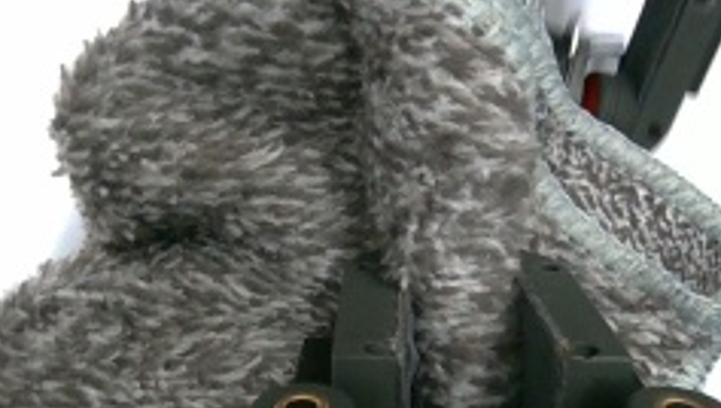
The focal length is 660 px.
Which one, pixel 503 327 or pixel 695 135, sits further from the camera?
pixel 695 135

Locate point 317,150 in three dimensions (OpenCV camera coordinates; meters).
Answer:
(-0.006, -0.008, 0.099)

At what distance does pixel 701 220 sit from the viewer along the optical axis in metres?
0.093

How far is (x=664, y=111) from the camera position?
0.135m

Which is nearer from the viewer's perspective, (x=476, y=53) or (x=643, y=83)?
(x=476, y=53)

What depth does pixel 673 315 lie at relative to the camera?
3.54 inches

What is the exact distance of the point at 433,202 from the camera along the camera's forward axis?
0.083 meters

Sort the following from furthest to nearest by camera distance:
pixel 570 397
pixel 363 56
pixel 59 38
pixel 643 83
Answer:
pixel 59 38
pixel 643 83
pixel 363 56
pixel 570 397

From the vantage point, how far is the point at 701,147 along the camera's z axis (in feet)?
0.576

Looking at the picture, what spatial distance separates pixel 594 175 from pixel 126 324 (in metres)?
0.074

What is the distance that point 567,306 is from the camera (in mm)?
76

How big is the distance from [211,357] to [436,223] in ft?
0.131

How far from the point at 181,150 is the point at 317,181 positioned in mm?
20

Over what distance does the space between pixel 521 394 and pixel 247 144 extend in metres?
0.052

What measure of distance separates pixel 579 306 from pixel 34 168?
0.418ft

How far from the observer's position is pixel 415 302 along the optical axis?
82 mm

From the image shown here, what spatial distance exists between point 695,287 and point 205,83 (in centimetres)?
7.7

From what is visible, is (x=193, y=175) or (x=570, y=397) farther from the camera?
(x=193, y=175)

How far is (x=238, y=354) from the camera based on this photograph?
0.317 feet

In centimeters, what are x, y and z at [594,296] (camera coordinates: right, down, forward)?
(3.3, 1.3, 9.0)

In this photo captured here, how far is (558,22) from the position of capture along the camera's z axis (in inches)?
7.19

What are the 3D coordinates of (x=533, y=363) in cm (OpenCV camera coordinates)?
(2.0, 1.9, 7.5)

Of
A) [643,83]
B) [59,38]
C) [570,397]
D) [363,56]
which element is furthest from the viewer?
[59,38]
